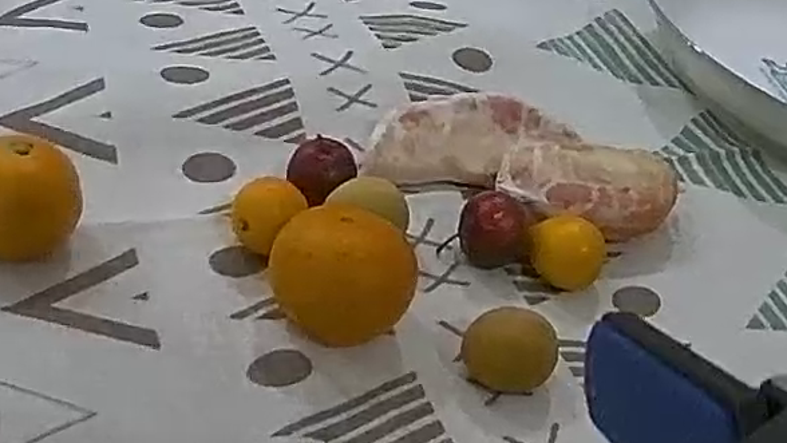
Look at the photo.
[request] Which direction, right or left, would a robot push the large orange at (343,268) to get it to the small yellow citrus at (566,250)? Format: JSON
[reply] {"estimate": "right"}
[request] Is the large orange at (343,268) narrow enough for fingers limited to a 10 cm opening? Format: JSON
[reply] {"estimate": true}
